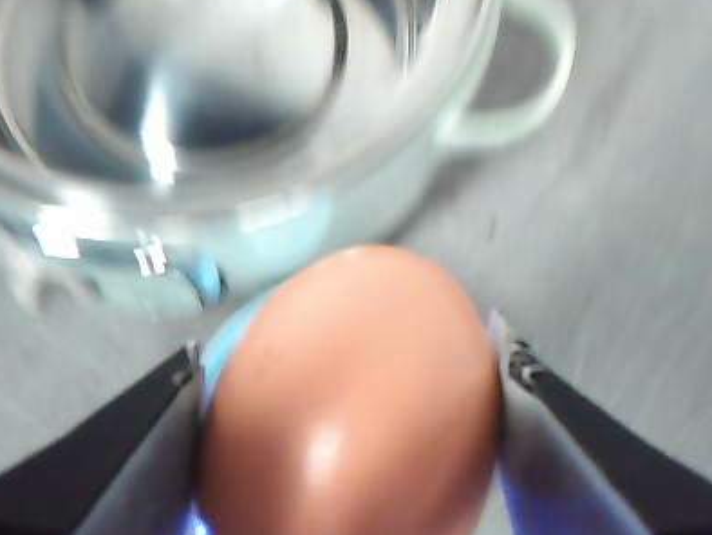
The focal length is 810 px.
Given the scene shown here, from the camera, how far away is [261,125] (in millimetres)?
375

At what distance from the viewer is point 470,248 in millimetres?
401

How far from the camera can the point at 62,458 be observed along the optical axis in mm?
93

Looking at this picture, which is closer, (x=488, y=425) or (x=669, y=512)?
(x=669, y=512)

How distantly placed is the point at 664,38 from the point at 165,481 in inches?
15.82

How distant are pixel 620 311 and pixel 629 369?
0.027 meters

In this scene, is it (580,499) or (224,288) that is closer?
(580,499)

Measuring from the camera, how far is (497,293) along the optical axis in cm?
39.7

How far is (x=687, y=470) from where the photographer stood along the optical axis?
0.310ft

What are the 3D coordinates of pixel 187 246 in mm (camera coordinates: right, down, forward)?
(-57, -7, 273)

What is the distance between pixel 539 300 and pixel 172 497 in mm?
308

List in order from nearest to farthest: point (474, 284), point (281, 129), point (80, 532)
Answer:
1. point (80, 532)
2. point (281, 129)
3. point (474, 284)

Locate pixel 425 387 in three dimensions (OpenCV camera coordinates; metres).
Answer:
(0.009, 0.016, 0.110)

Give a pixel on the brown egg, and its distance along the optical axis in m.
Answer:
[353, 409], 0.106 m

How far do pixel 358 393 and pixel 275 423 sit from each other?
0.011 meters

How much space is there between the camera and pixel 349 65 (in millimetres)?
375

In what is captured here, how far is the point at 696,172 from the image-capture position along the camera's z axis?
1.358 ft

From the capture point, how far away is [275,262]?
31.0 cm
